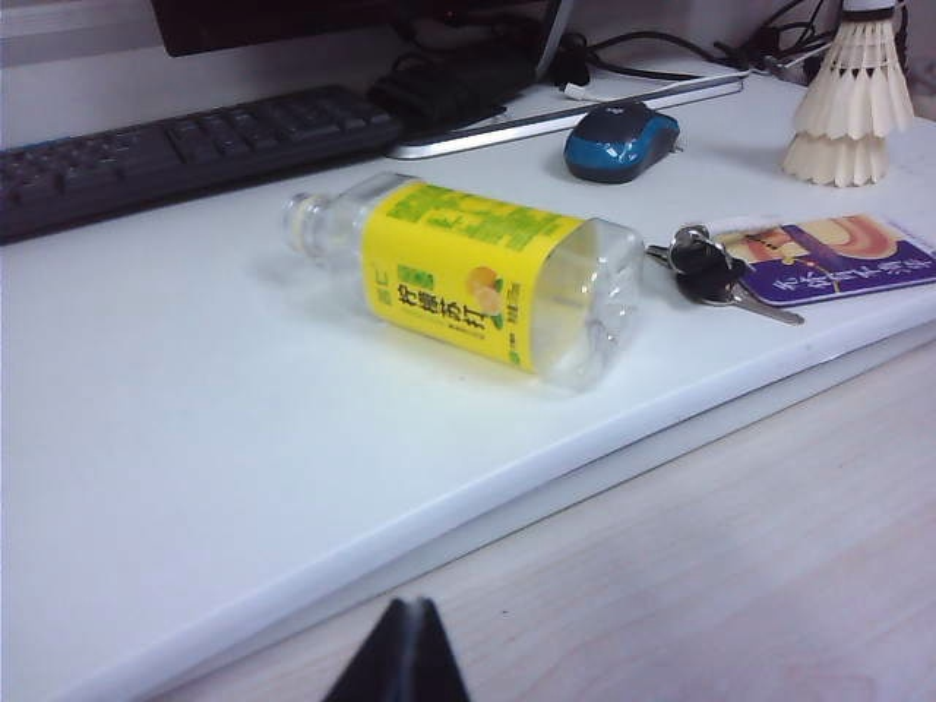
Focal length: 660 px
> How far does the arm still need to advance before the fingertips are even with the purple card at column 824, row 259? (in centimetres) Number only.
24.7
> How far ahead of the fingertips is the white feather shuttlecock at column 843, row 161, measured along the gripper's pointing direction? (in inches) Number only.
13.6
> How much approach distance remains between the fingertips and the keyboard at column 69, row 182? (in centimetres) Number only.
33.5
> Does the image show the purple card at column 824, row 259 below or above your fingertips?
Above
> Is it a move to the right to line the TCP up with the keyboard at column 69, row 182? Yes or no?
No
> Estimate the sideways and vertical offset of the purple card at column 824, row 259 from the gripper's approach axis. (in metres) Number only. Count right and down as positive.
(0.176, 0.040)
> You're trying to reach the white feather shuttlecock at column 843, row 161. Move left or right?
right
